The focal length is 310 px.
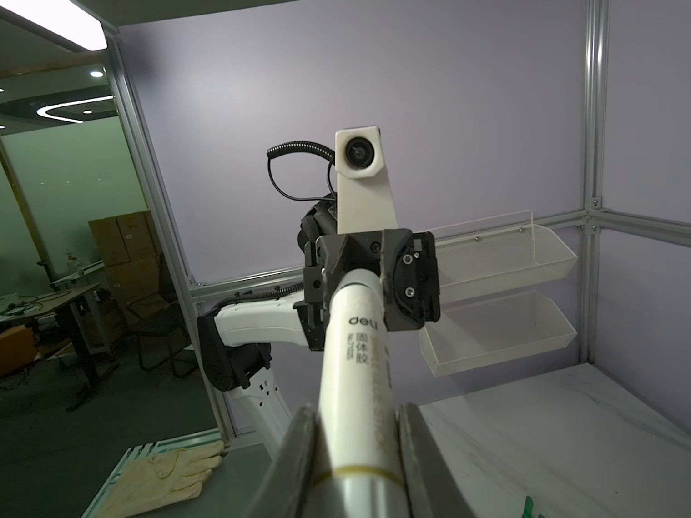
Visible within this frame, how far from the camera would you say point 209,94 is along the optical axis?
653 mm

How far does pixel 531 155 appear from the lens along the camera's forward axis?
72.3 centimetres

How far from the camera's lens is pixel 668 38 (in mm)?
526

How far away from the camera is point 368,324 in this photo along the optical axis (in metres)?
0.117

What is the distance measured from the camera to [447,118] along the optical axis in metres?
0.691

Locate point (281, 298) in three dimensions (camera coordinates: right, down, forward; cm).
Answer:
(-9.4, 5.4, 46.2)

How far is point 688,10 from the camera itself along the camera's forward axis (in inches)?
19.21

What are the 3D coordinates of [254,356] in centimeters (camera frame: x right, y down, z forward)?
(-15.0, 15.0, 52.1)

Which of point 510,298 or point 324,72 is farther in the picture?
point 510,298

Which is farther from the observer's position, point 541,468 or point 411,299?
point 541,468

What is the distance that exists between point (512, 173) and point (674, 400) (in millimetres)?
580

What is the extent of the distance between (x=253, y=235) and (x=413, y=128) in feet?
1.453

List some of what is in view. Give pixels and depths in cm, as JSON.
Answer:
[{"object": "glue stick", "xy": [360, 359], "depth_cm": 10.2}]

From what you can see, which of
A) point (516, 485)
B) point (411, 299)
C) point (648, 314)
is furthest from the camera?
point (648, 314)

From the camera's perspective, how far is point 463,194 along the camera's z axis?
0.739 meters

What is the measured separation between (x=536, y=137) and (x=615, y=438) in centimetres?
63.8

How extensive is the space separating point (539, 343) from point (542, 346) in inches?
0.74

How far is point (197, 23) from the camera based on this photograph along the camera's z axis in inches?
24.37
